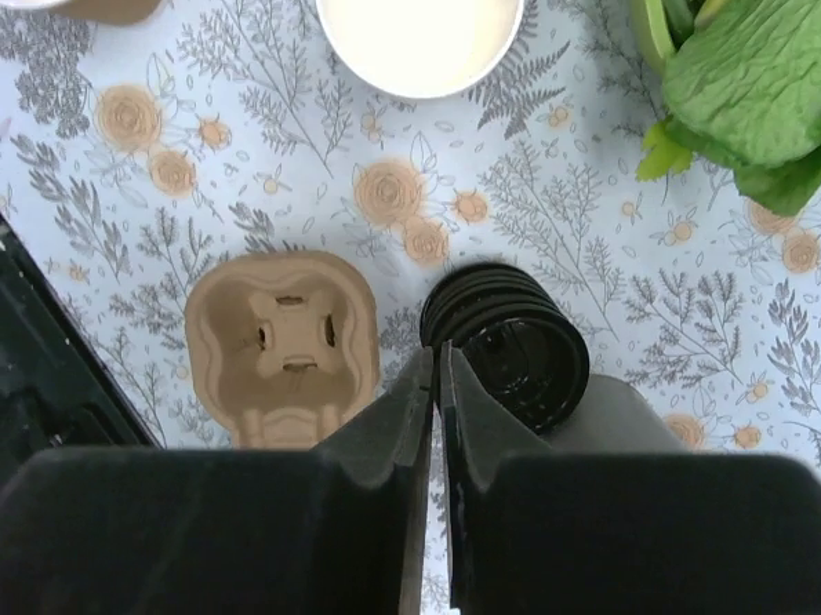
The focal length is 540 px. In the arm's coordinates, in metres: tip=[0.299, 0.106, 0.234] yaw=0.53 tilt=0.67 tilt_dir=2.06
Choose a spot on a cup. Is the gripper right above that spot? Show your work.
Cup: at (421, 25)
Going straight down, the gripper lands at: (431, 250)
Offset right in the picture ≈ -0.006 m
Offset up in the picture ≈ 0.133 m
Picture right, in the arm's axes = (cos(yaw), sin(yaw)) = (cos(0.53), sin(0.53)) = (0.863, 0.506)
Picture up, in the arm's axes = (-sin(yaw), cos(yaw)) = (-0.506, 0.863)
Move = offset right · picture right + offset up · picture up = -0.006 · (0.863, 0.506) + 0.133 · (-0.506, 0.863) = (-0.072, 0.112) m
Target = tip + move = (0.299, 0.106) + (-0.072, 0.112) = (0.227, 0.218) m
Length of the move = √((-0.072)² + 0.112²) = 0.133 m
Lined up (within 0.02 m)? 0.133 ≥ 0.02, so no
